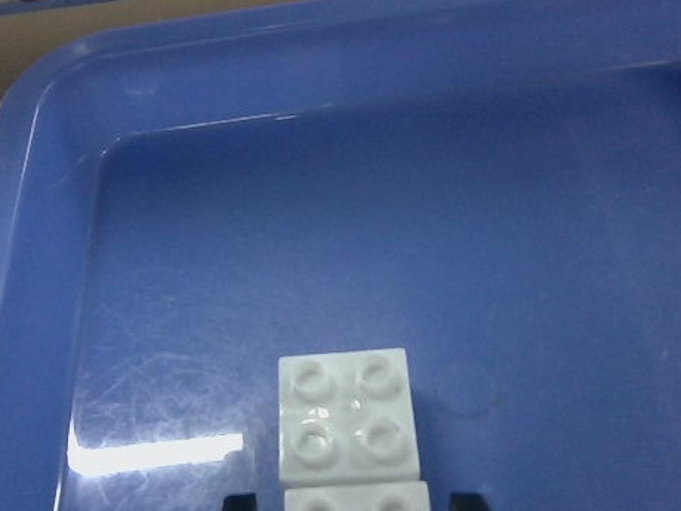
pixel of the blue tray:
(3, 373)
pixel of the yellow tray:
not found
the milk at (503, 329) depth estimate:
not in frame
